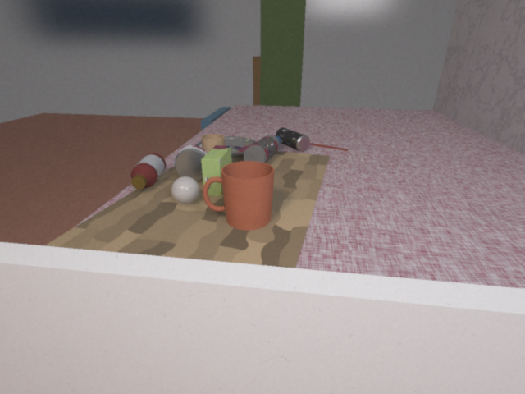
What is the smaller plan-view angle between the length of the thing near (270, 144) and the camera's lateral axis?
69°
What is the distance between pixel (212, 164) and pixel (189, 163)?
11 cm
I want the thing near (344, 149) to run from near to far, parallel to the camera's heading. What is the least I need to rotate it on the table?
58°
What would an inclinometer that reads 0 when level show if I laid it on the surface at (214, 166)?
90°
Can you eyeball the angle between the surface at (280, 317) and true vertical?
0°
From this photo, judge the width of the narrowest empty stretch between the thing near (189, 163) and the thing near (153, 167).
3 cm
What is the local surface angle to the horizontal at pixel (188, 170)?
90°
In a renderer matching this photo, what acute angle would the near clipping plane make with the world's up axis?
25°
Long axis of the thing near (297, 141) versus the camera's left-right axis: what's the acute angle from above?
60°
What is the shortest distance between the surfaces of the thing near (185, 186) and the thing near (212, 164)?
2 cm
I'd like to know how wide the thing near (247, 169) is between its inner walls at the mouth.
9 cm
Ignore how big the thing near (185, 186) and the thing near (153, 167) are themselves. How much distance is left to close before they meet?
8 cm
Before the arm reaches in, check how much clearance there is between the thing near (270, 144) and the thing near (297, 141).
3 cm
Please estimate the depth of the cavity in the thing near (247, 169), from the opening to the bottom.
10 cm
